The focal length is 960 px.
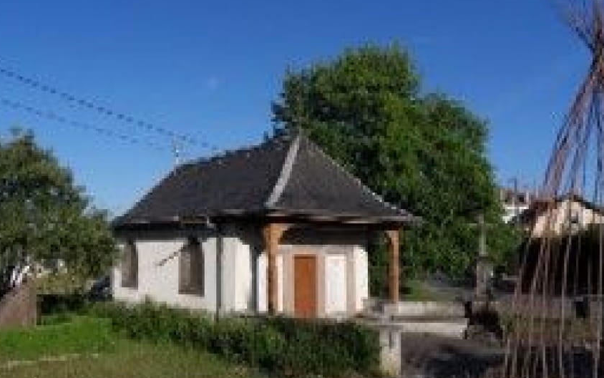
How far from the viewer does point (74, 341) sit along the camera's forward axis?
2258 centimetres

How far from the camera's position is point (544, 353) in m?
6.16

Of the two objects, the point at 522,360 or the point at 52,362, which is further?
the point at 52,362

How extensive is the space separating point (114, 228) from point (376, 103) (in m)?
12.2

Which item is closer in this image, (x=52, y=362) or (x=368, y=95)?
(x=52, y=362)

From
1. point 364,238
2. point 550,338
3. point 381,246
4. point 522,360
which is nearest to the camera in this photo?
point 522,360

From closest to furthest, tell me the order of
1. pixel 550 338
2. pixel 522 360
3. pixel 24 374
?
pixel 522 360
pixel 550 338
pixel 24 374

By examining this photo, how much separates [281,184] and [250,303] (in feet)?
11.4

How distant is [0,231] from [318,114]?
20.3m

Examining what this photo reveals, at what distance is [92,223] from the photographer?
25.0 metres

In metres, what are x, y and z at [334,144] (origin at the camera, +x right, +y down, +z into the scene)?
(1.33, -1.80, 39.17)

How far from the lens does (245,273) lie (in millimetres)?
26947

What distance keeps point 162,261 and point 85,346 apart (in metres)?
8.28

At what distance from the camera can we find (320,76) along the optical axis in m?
41.8

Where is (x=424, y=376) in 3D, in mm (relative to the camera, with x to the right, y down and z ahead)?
(2574, 3925, 20073)

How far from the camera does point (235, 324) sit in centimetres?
2174

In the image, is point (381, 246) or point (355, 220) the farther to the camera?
point (381, 246)

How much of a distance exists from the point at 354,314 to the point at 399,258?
9.89m

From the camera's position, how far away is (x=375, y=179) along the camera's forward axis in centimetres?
3823

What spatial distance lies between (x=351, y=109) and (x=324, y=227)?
12.7m

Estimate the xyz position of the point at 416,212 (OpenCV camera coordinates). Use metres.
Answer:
(4.62, 0.94, 38.57)

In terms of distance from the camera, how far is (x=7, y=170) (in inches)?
963

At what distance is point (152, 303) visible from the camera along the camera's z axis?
87.3 feet
